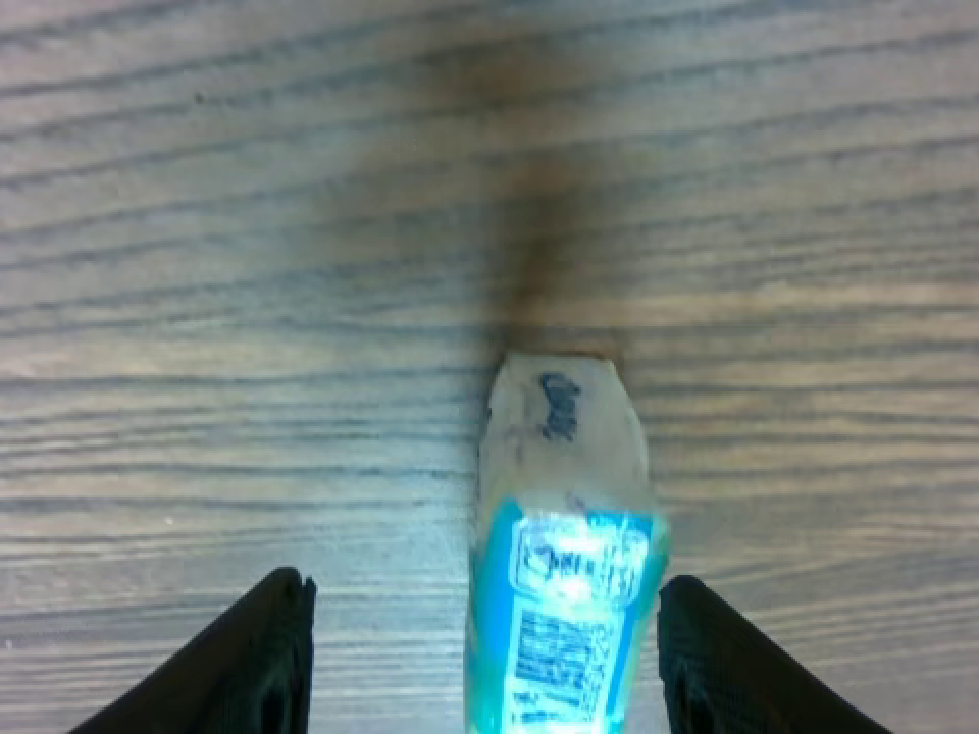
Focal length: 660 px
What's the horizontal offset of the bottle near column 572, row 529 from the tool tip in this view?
Right 0.9 centimeters.

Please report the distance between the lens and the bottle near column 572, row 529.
8.5 centimeters.

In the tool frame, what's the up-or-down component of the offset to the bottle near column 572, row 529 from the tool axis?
Up 1.7 centimeters.

